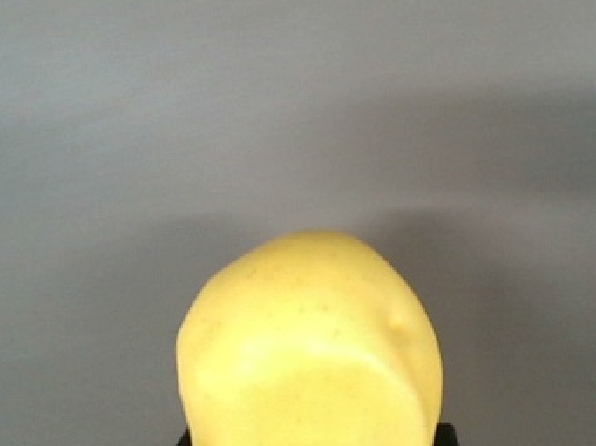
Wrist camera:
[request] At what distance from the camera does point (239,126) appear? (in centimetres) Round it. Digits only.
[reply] 20
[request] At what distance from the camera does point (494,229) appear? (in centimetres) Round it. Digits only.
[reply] 20
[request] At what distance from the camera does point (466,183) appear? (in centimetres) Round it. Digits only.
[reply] 19
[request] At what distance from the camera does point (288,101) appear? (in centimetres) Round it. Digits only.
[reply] 20
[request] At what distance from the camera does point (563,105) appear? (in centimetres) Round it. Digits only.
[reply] 19
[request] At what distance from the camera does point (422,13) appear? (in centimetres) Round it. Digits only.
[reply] 19
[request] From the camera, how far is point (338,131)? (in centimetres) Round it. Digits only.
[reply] 20
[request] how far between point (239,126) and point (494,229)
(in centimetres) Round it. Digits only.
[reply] 8
